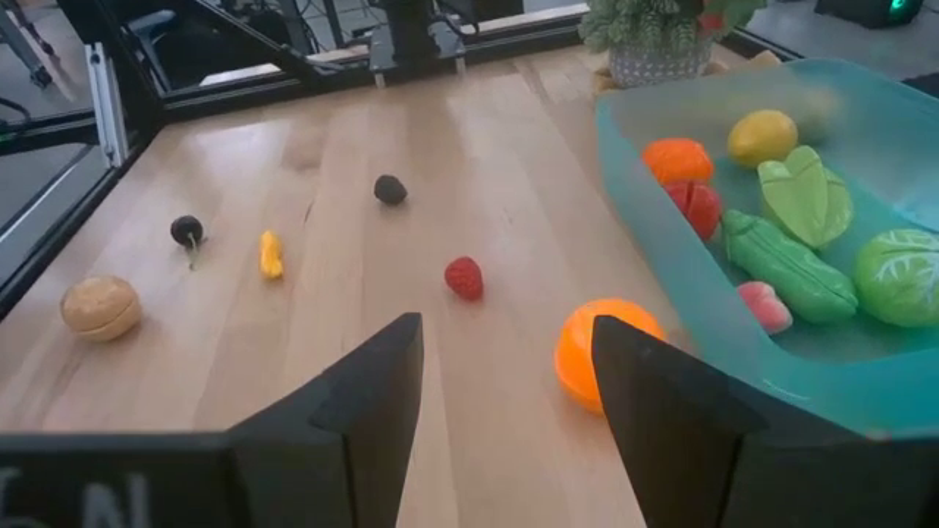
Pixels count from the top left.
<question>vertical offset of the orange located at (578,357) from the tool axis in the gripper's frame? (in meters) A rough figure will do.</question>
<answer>0.07 m down</answer>
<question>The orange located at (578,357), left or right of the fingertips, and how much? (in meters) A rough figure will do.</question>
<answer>0.04 m right</answer>
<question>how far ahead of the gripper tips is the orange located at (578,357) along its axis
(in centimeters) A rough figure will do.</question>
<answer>About 10 cm</answer>
